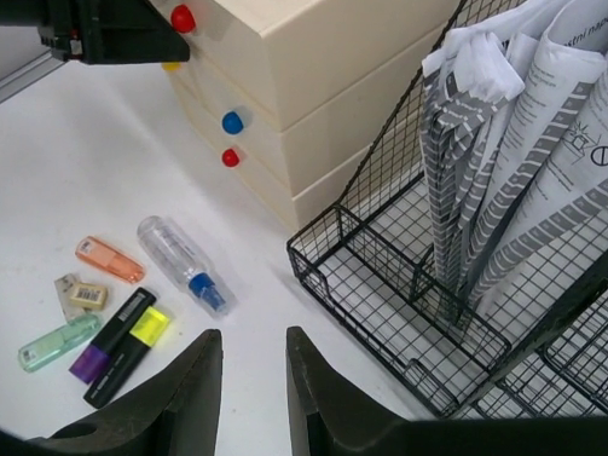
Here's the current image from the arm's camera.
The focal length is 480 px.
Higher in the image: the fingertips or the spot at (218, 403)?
the fingertips
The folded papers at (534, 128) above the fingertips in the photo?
yes
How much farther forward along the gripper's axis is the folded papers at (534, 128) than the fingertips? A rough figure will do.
0.13 metres
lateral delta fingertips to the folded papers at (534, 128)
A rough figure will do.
0.14 metres right
